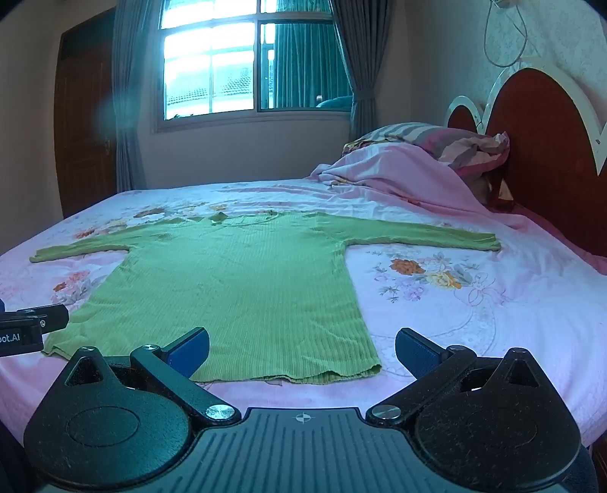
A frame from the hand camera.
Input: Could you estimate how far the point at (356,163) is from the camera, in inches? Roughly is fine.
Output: 40 in
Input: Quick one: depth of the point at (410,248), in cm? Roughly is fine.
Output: 55 cm
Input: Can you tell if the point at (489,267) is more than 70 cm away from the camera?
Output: no
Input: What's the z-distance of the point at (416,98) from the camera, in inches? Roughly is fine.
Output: 68 in
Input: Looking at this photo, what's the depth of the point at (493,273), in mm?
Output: 433 mm
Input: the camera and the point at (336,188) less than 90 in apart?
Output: yes
